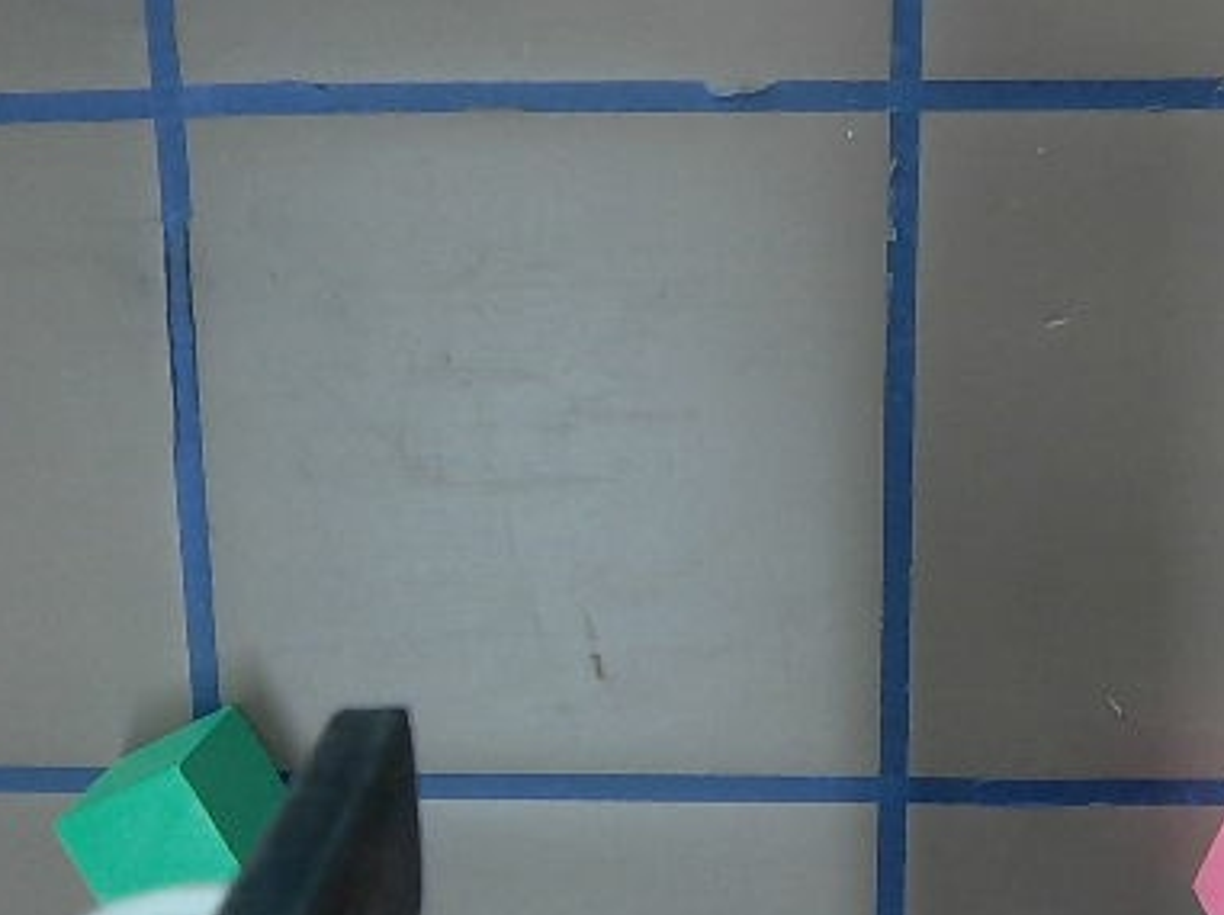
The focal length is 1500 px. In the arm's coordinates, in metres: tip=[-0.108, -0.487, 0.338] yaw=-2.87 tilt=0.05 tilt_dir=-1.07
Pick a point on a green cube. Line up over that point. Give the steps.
Green cube: pixel (184, 810)
Where the gripper would land: (827, 332)
Error right in the picture ≈ -0.206 m
Error up in the picture ≈ -0.146 m
Picture right, in the arm's axes = (cos(yaw), sin(yaw)) = (cos(-2.87), sin(-2.87)) = (-0.963, -0.268)
Picture up, in the arm's axes = (-sin(yaw), cos(yaw)) = (0.268, -0.963)
Move = error right × picture right + error up × picture up = -0.206 × (-0.963, -0.268) + (-0.146) × (0.268, -0.963) = (0.159, 0.196) m
Target = tip + move = (-0.108, -0.487) + (0.159, 0.196) = (0.051, -0.291) m
Distance to move = √(0.159² + 0.196²) = 0.252 m
Lined up before the move (within 0.02 m)? 0.252 ≥ 0.02, so no
